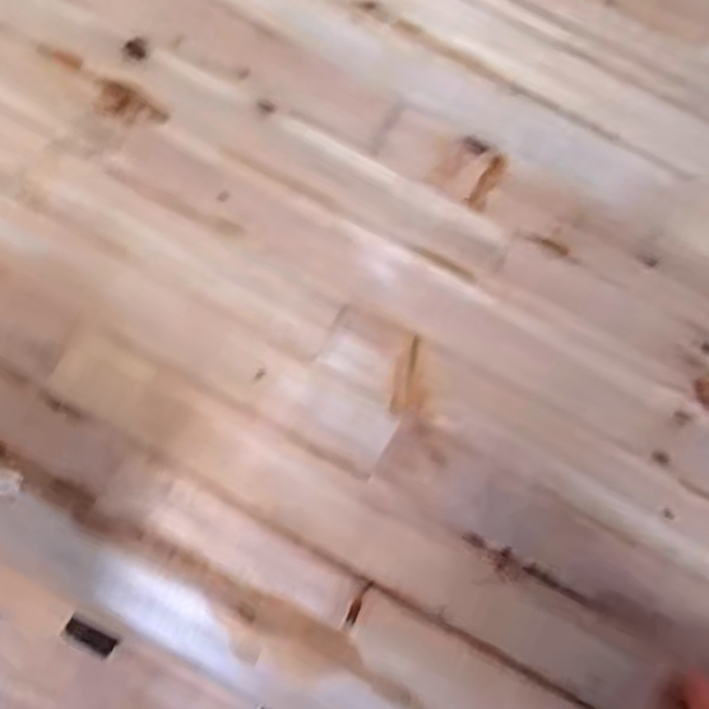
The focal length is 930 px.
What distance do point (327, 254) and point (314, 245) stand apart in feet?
0.039

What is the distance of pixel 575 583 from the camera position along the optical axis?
25.31 inches

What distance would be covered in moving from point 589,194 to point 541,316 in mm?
112

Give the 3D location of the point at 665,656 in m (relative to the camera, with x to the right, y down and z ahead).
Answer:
(0.205, 0.202, 0.634)

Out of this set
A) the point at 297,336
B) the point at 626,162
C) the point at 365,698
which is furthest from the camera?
the point at 626,162

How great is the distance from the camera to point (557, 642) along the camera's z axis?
2.070ft

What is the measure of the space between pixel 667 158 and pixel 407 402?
293 mm

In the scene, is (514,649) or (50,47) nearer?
(514,649)

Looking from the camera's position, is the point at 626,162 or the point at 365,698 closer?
the point at 365,698

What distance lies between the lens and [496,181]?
0.754m

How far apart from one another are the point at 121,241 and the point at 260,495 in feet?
0.709

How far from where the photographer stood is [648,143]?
782mm

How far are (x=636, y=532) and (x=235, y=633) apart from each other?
0.283 meters

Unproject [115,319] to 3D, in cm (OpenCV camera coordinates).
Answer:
(-17.3, -2.5, 66.2)

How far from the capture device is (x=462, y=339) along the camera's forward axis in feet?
2.313

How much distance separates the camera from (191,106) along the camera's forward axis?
2.451 ft

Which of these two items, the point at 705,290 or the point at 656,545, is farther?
the point at 705,290

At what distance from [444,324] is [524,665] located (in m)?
0.248

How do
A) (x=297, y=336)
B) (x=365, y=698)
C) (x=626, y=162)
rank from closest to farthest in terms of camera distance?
1. (x=365, y=698)
2. (x=297, y=336)
3. (x=626, y=162)

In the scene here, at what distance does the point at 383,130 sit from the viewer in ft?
2.497

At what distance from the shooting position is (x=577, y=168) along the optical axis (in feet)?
2.509

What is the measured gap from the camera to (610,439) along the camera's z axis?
0.691 meters

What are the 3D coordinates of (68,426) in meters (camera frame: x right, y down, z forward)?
(-0.200, 0.050, 0.632)
